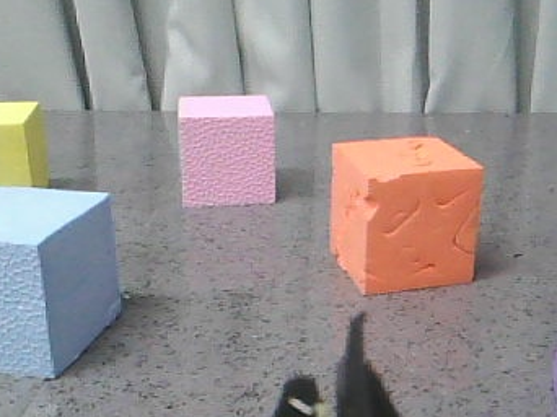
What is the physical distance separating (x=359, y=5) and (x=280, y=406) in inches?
26.37

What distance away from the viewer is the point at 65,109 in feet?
2.568

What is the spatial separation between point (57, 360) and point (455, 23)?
521 mm

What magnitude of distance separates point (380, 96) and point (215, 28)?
0.168 m

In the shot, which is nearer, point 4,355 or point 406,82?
point 4,355

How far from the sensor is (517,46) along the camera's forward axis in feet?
2.435

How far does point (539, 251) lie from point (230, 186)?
19.6cm

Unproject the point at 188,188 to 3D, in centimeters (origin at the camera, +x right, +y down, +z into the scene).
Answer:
(-5.7, -1.3, 51.5)

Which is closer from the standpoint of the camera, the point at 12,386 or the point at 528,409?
the point at 528,409

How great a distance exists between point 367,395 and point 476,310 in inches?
11.25

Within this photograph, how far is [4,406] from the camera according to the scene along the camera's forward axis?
314mm

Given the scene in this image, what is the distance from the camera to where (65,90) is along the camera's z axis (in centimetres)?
77.7

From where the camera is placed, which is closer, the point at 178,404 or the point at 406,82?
the point at 178,404

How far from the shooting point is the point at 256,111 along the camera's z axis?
51.4 cm

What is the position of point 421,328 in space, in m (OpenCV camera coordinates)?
(0.065, 0.054, 0.360)

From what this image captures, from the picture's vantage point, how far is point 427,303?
38.2cm

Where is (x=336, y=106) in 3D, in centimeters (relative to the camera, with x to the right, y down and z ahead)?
(5.5, -9.7, 76.5)

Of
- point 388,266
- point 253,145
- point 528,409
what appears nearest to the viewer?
point 528,409

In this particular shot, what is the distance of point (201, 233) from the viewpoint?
1.562ft

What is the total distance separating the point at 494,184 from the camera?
551mm

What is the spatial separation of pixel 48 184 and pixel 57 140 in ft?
0.447

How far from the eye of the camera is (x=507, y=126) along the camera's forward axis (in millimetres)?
706

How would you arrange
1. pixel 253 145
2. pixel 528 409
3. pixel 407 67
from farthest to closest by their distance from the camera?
pixel 407 67 > pixel 253 145 > pixel 528 409
